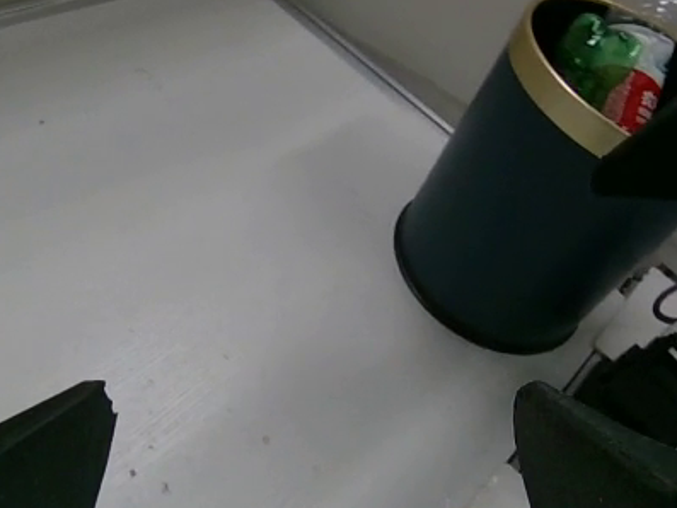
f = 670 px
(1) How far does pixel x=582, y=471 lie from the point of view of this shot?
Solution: About 0.105 meters.
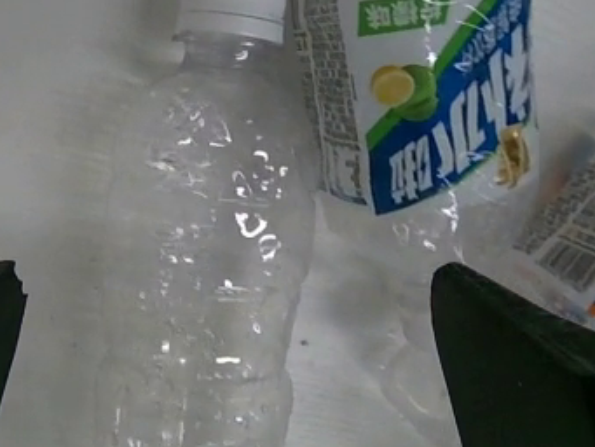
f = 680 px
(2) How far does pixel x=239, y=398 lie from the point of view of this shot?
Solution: About 0.260 meters.
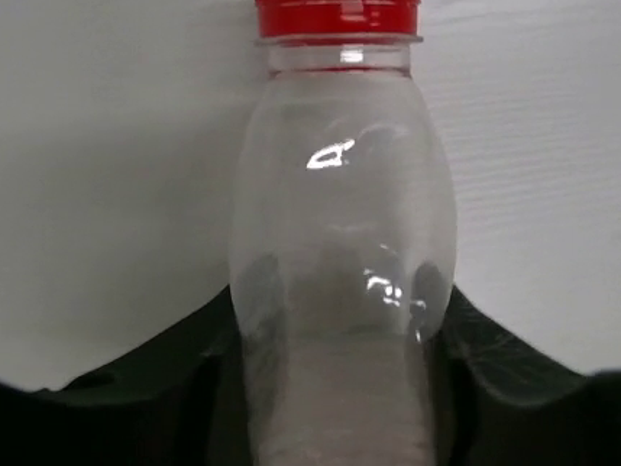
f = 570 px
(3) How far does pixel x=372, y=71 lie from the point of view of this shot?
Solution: About 0.094 meters.
